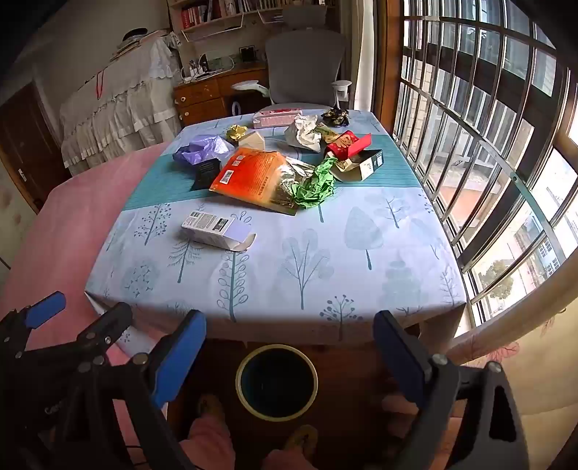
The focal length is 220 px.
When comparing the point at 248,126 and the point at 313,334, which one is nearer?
the point at 313,334

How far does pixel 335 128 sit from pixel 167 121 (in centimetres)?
144.3

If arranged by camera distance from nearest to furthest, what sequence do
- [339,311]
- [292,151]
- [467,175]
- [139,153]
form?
[339,311]
[292,151]
[467,175]
[139,153]

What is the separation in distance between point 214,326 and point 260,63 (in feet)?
5.69

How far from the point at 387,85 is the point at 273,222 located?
115.0cm

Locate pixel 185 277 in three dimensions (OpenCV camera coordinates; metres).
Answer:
(-0.151, 0.060, 0.295)

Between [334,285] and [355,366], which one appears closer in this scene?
[334,285]

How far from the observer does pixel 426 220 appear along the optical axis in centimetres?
32.3

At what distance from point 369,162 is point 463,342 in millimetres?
376

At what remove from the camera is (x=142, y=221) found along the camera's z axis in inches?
15.10

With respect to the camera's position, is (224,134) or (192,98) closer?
(224,134)

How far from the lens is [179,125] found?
58.12 inches

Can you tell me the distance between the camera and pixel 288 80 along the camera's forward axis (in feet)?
3.62

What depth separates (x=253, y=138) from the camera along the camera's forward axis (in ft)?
1.54

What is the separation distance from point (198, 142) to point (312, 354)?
2.689 feet

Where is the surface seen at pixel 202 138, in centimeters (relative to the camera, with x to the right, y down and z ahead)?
(-19.2, -21.7, 43.6)

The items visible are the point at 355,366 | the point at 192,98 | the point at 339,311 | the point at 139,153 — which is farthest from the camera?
the point at 192,98

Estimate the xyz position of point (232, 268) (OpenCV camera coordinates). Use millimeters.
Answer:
(-78, 46, 298)

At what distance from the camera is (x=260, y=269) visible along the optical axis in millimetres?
293

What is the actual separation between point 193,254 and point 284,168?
0.21 m

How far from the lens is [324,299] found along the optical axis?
0.850 ft

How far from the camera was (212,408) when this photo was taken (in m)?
0.62

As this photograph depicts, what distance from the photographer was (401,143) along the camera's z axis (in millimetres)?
1084
